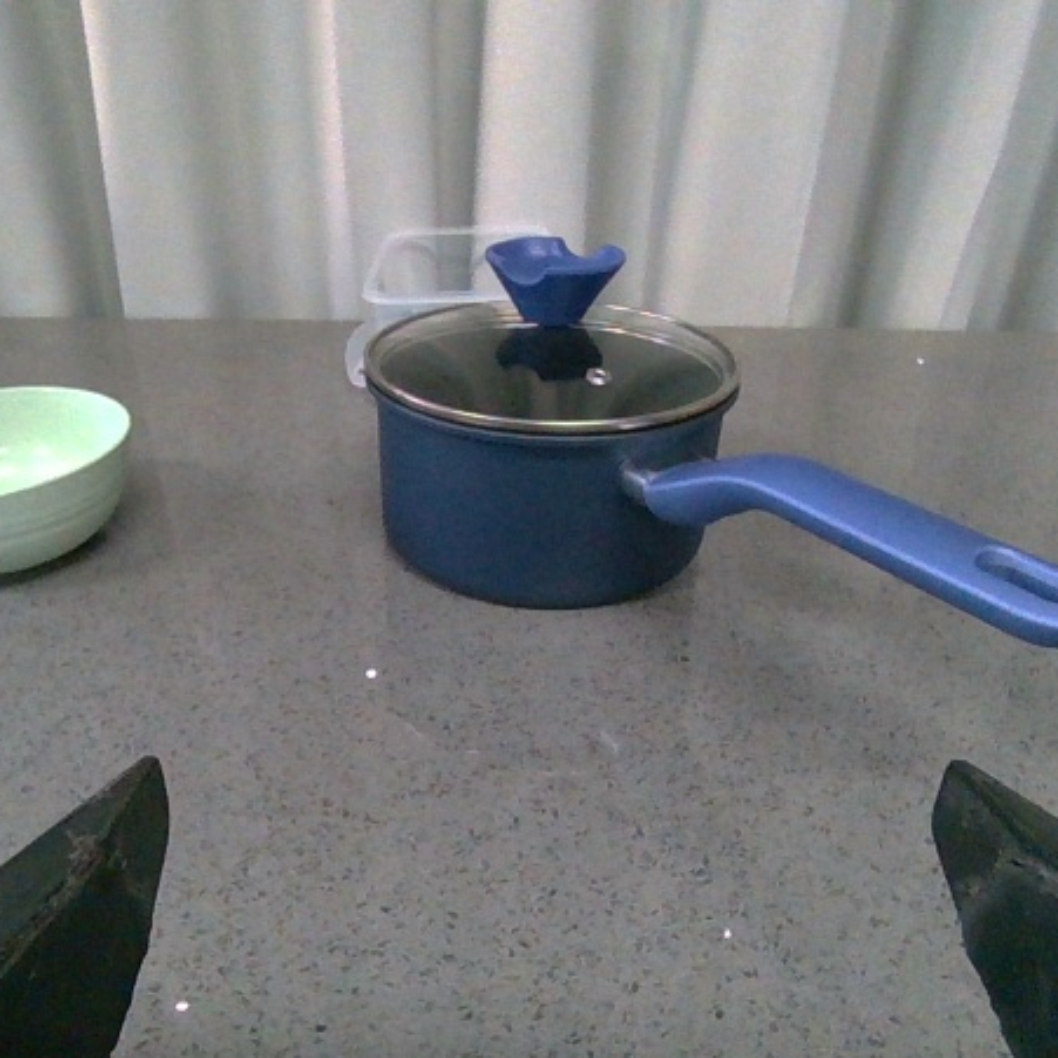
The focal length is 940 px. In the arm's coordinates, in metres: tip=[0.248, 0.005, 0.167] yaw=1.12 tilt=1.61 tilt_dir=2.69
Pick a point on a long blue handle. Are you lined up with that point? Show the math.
Long blue handle: pixel (878, 540)
Where the gripper would land if lowered straight down: below the picture
Offset right in the picture ≈ 0.116 m
Offset up in the picture ≈ 0.173 m
Picture right, in the arm's axes = (cos(yaw), sin(yaw)) = (cos(1.12), sin(1.12)) = (0.436, 0.900)
Picture up, in the arm's axes = (-sin(yaw), cos(yaw)) = (-0.900, 0.436)
Move = offset right · picture right + offset up · picture up = 0.116 · (0.436, 0.900) + 0.173 · (-0.900, 0.436) = (-0.105, 0.180) m
Goal = tip + move = (0.248, 0.005) + (-0.105, 0.180) = (0.143, 0.185) m
Length of the move = √((-0.105)² + 0.180²) = 0.208 m
Lined up (within 0.02 m)? 0.208 ≥ 0.02, so no
